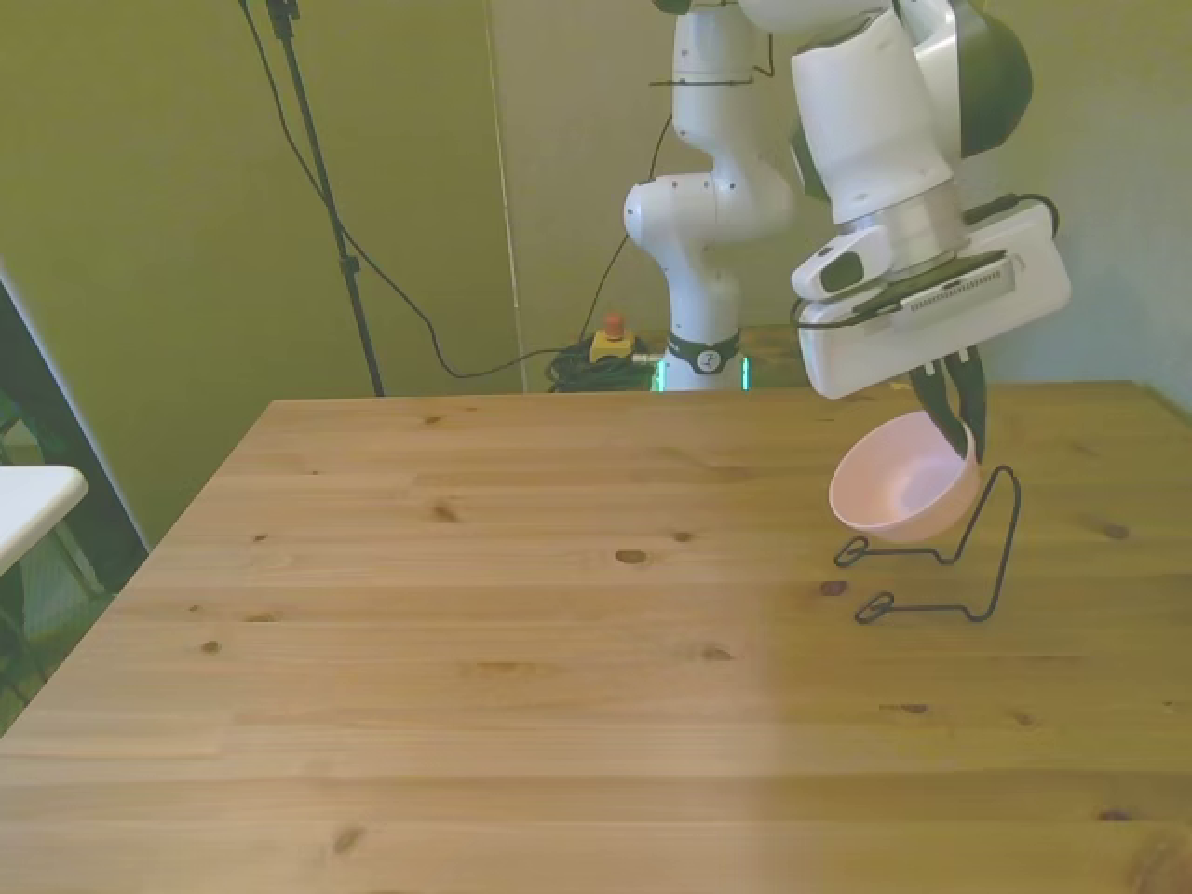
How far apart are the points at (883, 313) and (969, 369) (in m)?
0.083
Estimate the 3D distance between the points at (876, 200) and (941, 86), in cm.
12.2
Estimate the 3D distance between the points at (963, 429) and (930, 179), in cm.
19.6
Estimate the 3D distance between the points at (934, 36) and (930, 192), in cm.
16.3
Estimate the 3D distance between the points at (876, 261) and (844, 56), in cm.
13.8
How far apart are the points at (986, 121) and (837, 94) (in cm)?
14.4
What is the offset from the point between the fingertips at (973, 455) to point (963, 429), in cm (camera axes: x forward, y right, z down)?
-1.6, -1.6, -2.1
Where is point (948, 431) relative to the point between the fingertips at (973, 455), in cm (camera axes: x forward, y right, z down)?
-1.1, -2.5, -2.0
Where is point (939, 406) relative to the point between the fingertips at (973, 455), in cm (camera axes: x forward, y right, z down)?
-2.0, -3.7, -3.8
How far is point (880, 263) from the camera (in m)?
0.530
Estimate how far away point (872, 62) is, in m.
0.491
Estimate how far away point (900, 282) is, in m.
0.545
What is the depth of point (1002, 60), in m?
0.539
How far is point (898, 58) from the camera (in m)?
0.493
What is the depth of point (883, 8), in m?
0.503
